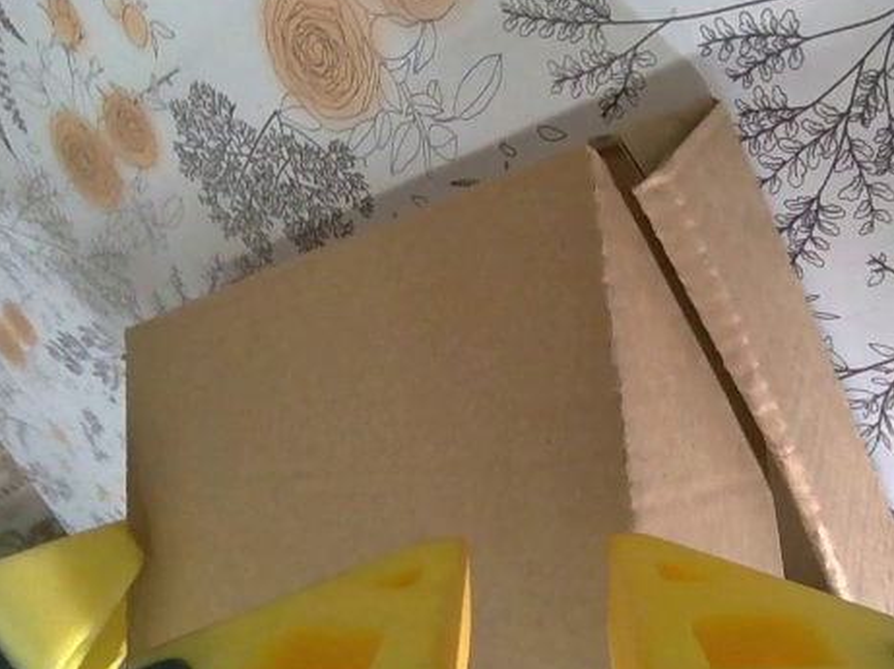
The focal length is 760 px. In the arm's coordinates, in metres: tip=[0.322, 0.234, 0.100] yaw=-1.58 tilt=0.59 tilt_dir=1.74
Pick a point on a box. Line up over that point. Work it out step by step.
Box: pixel (495, 371)
Spot straight below the gripper: (629, 455)
Gap right in the image ≈ -0.029 m
Gap up in the image ≈ 0.000 m
Image right, in the arm's axes = (cos(yaw), sin(yaw)) = (cos(-1.58), sin(-1.58)) = (-0.009, -1.000)
Image up, in the arm's axes = (-sin(yaw), cos(yaw)) = (1.000, -0.009)
Move = gap right · image right + gap up · image up = -0.029 · (-0.009, -1.000) + 0.000 · (1.000, -0.009) = (0.000, 0.029) m
New position = tip + move = (0.322, 0.234) + (0.000, 0.029) = (0.322, 0.263) m
Distance to move = √(0.000² + 0.029²) = 0.029 m
Lined up already (within 0.02 m)? 0.029 ≥ 0.02, so no
